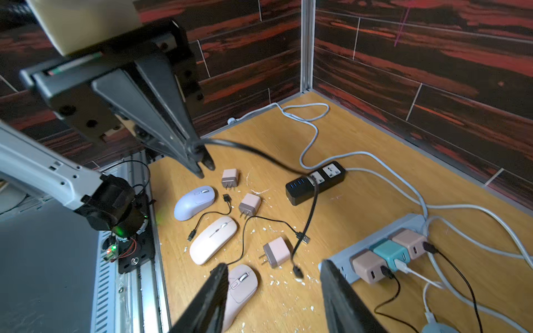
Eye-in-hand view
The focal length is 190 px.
Q1. left or right for the black power strip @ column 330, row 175
A1. right

Q2. How far from the camera would you say the black power strip is?
A2. approx. 47.3 centimeters

